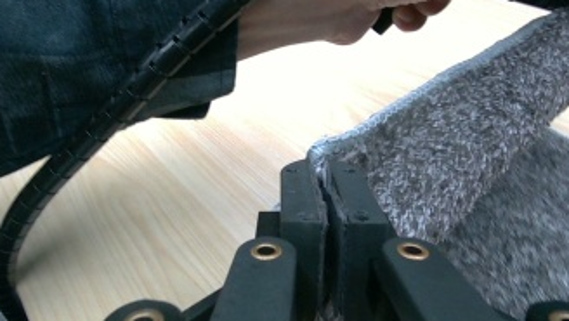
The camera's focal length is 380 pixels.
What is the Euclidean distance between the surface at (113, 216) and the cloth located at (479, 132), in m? 0.21 m
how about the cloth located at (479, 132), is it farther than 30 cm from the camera Nope
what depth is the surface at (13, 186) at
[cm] 26 cm
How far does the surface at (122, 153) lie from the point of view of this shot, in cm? 28 cm
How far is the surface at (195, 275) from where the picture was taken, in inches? 8 in
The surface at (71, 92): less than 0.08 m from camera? Nope
